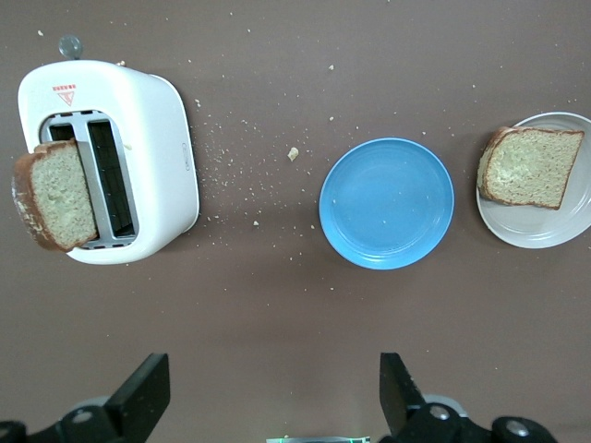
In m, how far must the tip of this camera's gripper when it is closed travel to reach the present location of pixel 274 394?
0.539

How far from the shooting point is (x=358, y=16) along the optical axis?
1.582 feet

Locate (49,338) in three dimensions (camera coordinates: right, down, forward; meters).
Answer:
(-0.438, 0.198, 0.622)

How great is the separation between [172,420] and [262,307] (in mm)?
296

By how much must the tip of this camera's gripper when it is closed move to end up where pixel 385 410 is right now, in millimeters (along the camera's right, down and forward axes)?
(44, 10, -25)

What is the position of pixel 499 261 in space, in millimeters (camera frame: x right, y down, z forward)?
(320, 58, 568)

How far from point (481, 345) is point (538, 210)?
0.244m

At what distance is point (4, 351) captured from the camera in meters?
0.630

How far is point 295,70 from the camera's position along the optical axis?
50.2cm

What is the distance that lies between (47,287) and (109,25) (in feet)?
1.403

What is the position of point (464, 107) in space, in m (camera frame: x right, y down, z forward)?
(0.238, -0.169, 0.510)

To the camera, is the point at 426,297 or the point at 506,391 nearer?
the point at 426,297

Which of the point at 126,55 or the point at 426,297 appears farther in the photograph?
the point at 426,297

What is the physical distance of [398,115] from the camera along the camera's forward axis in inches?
20.26

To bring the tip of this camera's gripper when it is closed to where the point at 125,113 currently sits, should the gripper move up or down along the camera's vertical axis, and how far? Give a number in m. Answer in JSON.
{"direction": "up", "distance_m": 0.179}

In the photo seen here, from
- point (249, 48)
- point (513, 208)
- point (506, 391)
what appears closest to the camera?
point (249, 48)

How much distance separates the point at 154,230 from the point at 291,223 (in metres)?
0.217

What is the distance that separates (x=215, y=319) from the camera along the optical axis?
0.606 m

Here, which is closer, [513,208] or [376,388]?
[513,208]

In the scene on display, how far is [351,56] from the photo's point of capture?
49.5 cm

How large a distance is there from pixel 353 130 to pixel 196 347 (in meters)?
0.447

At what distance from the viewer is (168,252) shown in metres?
0.576

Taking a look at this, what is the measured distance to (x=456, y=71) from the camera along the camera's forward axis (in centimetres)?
49.8

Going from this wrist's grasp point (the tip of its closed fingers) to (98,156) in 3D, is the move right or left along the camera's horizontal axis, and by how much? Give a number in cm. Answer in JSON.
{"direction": "left", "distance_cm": 20.8}

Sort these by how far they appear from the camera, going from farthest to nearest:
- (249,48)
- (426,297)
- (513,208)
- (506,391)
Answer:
(506,391), (426,297), (513,208), (249,48)

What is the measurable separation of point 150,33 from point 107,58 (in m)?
0.073

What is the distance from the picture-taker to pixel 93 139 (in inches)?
15.02
